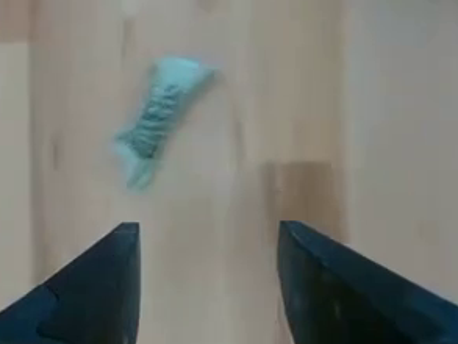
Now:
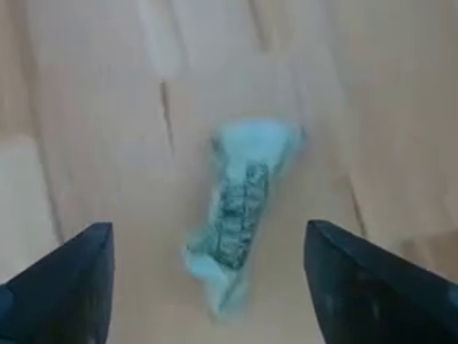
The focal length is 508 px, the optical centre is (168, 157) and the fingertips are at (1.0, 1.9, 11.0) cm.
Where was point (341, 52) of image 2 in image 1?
[255, 19]
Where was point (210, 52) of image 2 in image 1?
[165, 3]
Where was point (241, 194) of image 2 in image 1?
[159, 103]
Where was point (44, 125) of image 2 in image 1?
[37, 37]
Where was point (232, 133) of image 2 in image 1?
[165, 63]
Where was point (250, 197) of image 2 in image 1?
[165, 106]
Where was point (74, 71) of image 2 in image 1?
out of view
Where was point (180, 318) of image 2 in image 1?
[100, 184]
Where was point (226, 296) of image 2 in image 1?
[136, 176]
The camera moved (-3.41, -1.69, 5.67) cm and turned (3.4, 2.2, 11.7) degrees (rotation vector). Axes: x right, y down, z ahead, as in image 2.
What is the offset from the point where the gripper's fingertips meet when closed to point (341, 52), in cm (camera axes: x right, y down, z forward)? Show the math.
Match in image 1: (255, 19)
Lens distortion: small
Without the rotation = (255, 19) rotated by (-3.4, -2.2, -11.7) degrees = (208, 39)
Parallax in x = 208 - 341 = -133 px
Pixels from centre = 208 - 168 = 40 px
Depth = (focal length × move right - pixels from centre × move ahead) / parallax = (508 × (-3.41) - 40 × 5.67) / (-133) = (-1732.28 - 226.8) / (-133) = -1959.08 / (-133) = 14.7 cm
Right of the camera = (x - centre x) × depth / focal length = (341 - 168) × 14.7 / 508 = 5.0 cm
Down from the camera = (y - centre y) × depth / focal length = (52 - 157) × 14.7 / 508 = -3.0 cm
Offset = (right, down, depth) - fingertips = (5.0, -3.0, 14.7) - (1.0, 1.9, 11.0) = (4.0, -4.9, 3.7) cm
Is that point where the fingertips would close? no
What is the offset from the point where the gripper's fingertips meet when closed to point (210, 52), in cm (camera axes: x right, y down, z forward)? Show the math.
Match in image 1: (165, 3)
Lens distortion: small
Without the rotation = (165, 3) rotated by (-3.4, -2.2, -11.7) degrees = (118, 41)
Parallax in x = 118 - 210 = -92 px
Pixels from centre = 118 - 168 = -50 px
Depth = (focal length × move right - pixels from centre × move ahead) / parallax = (508 × (-3.41) - (-50) × 5.67) / (-92) = (-1732.28 - (-283.5)) / (-92) = -1448.78 / (-92) = 15.7 cm
Right of the camera = (x - centre x) × depth / focal length = (210 - 168) × 15.7 / 508 = 1.3 cm
Down from the camera = (y - centre y) × depth / focal length = (52 - 157) × 15.7 / 508 = -3.2 cm
Offset = (right, down, depth) - fingertips = (1.3, -3.2, 15.7) - (1.0, 1.9, 11.0) = (0.3, -5.1, 4.7) cm
Is that point where the fingertips would close? no
